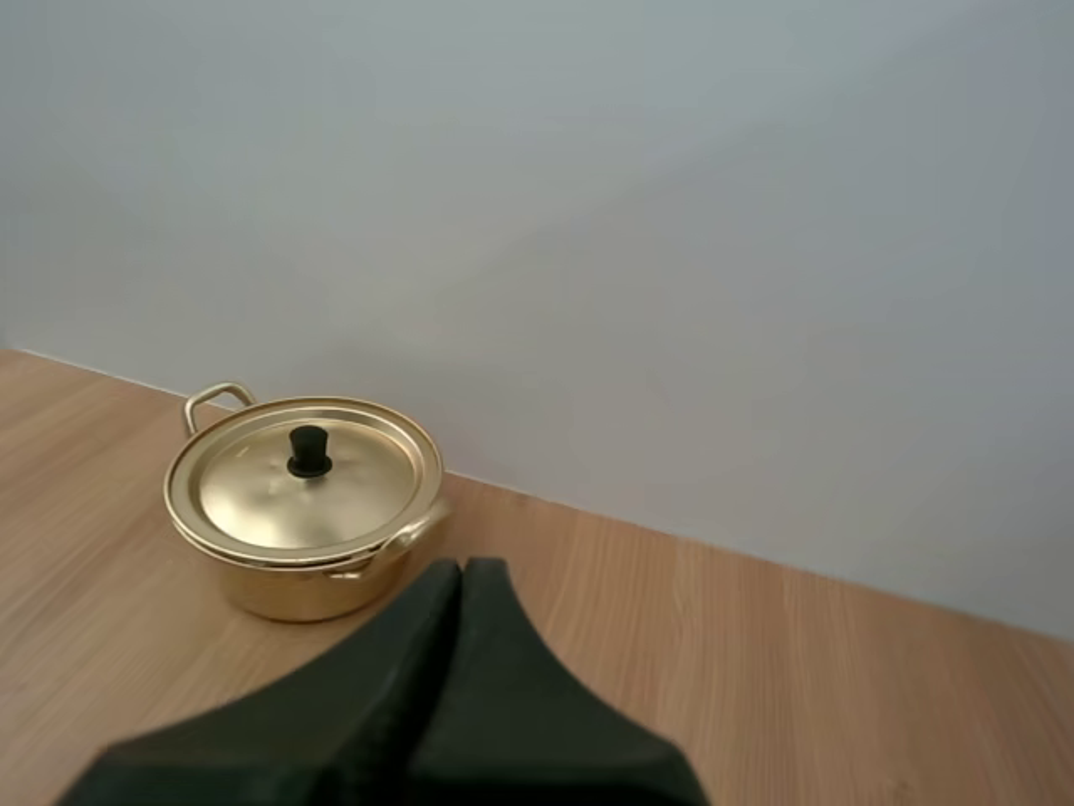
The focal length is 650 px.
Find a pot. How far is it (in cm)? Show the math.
Position in the image: (307, 496)
Endpoints: (165, 489), (441, 526)
Size in pixels = sqrt((441 - 165)^2 + (526 - 489)^2) = 278 px
Actual size: about 16.9 cm
Distance from the camera = focal length * actual size / size in pixels = 650 * 16.9 / 278 = 39.5 cm
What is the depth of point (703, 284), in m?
0.417
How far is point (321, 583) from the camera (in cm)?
37.9
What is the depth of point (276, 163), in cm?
45.6
